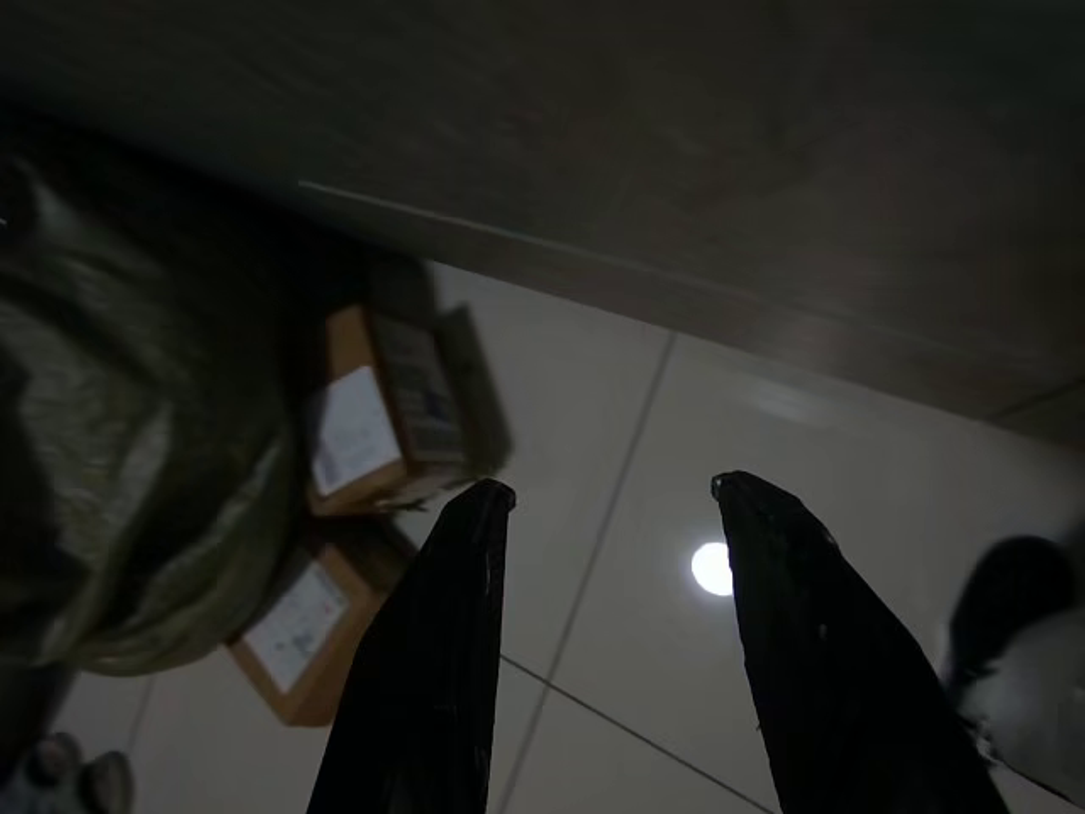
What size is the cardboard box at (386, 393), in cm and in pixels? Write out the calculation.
Physical size ≈ 19.9 cm
Edges: (384, 317), (389, 508)
Size in pixels = √((389 - 384)² + (508 - 317)²) = 191 px
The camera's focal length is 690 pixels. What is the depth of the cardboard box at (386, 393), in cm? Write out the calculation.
Distance from the camera = focal length · physical size / size in pixels = 690 · 19.9 / 191 = 71.9 cm
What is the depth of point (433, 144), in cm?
31.7
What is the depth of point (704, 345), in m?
0.701
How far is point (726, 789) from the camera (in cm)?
66.1
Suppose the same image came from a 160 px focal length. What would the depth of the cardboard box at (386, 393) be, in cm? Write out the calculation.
Distance from the camera = focal length · physical size / size in pixels = 160 · 19.9 / 191 = 16.7 cm
